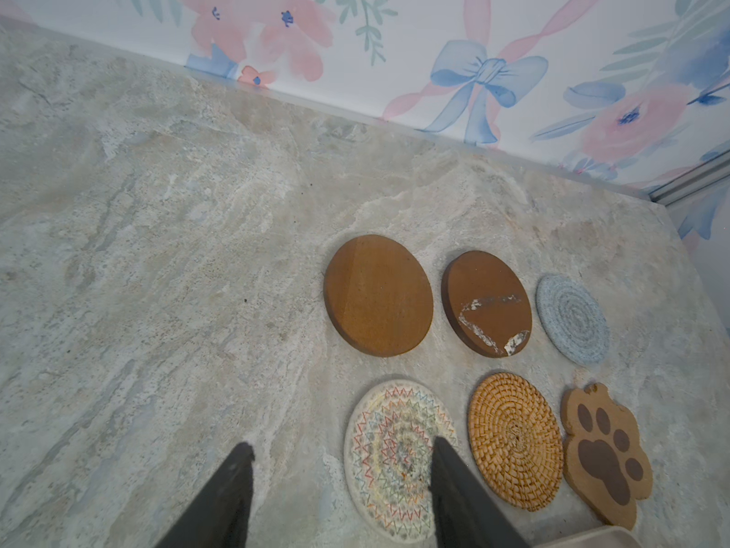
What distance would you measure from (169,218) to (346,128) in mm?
217

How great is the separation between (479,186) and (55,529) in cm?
48.2

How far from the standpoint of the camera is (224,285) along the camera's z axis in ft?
0.779

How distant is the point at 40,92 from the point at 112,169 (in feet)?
0.282

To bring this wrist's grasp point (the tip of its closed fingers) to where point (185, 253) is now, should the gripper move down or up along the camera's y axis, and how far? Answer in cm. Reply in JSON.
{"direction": "up", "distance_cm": 6.8}

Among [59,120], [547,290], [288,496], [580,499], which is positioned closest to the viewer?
[288,496]

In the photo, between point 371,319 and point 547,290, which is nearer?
point 371,319

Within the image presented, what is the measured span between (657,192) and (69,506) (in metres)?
0.924

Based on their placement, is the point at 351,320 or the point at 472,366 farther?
the point at 472,366

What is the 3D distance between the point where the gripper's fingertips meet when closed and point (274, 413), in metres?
0.146

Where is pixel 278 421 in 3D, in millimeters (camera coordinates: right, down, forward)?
(-65, 101, 219)

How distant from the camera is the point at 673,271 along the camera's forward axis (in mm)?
545

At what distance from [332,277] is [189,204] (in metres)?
0.135

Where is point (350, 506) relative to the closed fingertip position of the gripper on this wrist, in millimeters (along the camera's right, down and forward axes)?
(-2, 105, 127)

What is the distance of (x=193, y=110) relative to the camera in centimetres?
28.5

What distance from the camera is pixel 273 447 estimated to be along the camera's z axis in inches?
8.33

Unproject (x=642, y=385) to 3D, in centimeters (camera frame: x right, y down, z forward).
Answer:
(33.7, 12.7, 40.6)

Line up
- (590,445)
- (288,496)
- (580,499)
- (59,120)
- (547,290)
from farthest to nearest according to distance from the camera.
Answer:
(547,290)
(590,445)
(580,499)
(59,120)
(288,496)

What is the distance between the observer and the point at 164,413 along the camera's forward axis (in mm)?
191

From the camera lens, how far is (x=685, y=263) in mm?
572

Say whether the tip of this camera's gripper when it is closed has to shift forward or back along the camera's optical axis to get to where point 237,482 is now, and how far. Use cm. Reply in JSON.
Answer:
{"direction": "back", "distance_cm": 1.8}

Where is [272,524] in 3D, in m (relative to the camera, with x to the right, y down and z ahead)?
(-0.062, 0.155, 0.195)

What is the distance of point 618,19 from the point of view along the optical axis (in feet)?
1.196

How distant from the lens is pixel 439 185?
15.34 inches

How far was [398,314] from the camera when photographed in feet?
0.928

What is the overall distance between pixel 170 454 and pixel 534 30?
50.0cm
